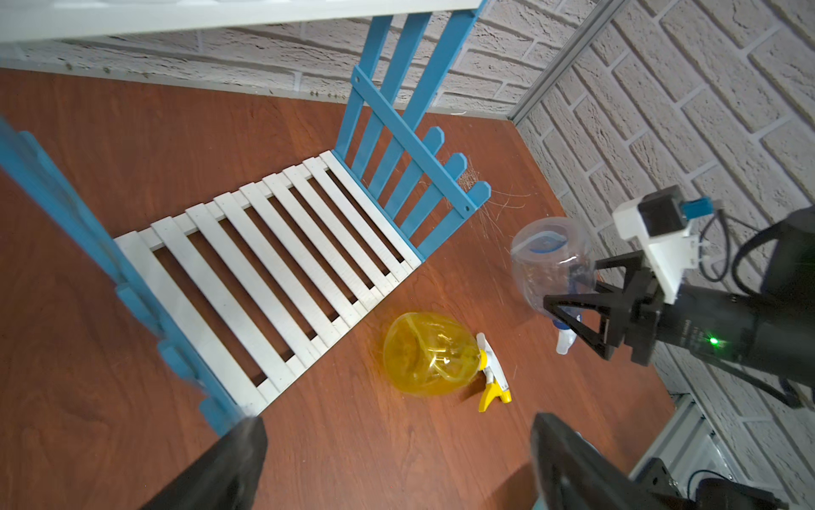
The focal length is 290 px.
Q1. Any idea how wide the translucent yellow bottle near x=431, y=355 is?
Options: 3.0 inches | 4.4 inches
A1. 4.4 inches

